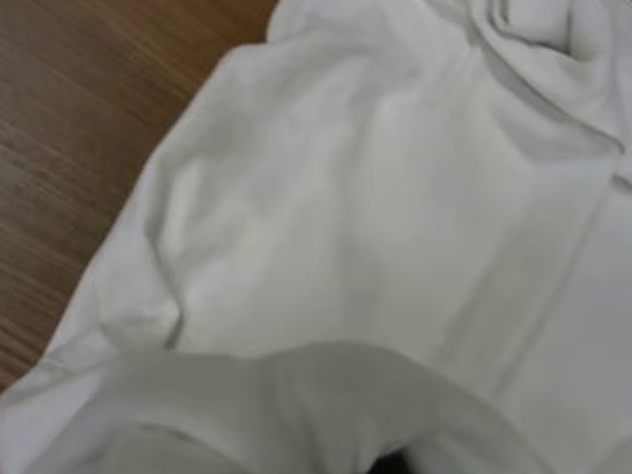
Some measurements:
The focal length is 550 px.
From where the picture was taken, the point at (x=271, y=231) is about 24.6 centimetres away.
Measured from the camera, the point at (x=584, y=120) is 27.5 centimetres away.
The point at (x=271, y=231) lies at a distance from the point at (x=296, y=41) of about 8.9 centimetres.
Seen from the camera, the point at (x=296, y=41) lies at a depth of 25.2 centimetres.
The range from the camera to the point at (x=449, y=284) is 26.4 centimetres.
